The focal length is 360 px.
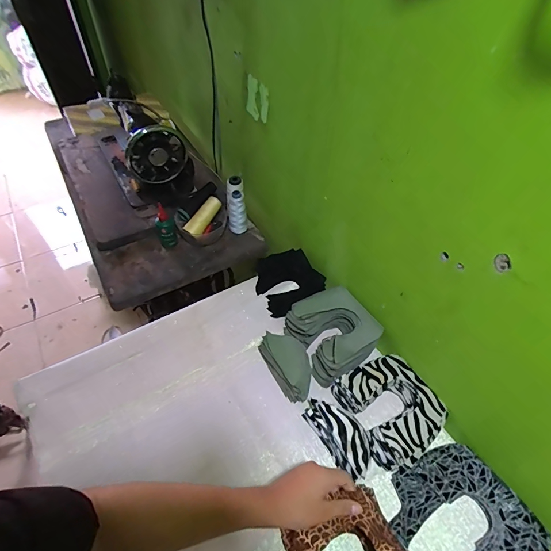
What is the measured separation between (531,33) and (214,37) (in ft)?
2.341

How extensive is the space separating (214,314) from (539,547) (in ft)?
2.049

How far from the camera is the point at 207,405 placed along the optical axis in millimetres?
636

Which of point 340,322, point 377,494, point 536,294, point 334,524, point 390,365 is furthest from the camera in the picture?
point 340,322

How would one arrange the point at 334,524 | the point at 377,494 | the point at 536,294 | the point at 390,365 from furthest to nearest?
1. the point at 390,365
2. the point at 377,494
3. the point at 334,524
4. the point at 536,294

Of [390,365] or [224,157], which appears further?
[224,157]

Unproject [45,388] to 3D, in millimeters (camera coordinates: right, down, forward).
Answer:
(-413, 203, 638)

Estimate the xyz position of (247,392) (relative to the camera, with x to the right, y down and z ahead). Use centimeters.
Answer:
(-5.2, 21.2, 64.4)

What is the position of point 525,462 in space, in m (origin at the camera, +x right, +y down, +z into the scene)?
(0.355, 0.264, 0.503)

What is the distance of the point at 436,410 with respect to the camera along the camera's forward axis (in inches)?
23.16

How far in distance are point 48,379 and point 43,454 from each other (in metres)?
0.129

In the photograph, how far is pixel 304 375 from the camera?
62.3cm

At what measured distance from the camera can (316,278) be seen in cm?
76.8

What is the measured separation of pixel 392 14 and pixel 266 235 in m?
0.567

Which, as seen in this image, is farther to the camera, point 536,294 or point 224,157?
point 224,157

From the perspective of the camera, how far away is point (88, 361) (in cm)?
67.2

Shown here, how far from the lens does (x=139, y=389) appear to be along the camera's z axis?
64.9cm

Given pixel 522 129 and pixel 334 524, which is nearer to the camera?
pixel 522 129

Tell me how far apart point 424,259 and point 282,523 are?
0.388m

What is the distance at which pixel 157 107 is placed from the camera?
1.242m

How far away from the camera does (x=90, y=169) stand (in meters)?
1.060

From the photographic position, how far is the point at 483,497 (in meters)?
0.526

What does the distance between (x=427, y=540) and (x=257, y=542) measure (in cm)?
24.4
